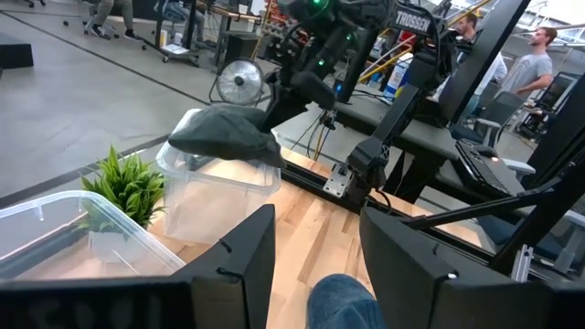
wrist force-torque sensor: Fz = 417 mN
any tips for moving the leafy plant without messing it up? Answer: Grip it by the pot rather than the leaves, and keep it upright.
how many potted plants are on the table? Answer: just one
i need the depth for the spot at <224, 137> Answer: approx. 42 centimeters
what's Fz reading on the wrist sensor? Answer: Fz is reading 417 mN.
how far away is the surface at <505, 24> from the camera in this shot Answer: approx. 79 centimeters
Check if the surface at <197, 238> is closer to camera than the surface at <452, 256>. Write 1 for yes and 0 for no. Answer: 0
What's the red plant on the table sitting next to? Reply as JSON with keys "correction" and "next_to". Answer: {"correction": "the plant is green, not red", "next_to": "clear plastic bin"}
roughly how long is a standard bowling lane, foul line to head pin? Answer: 60 feet, about 18.3 m
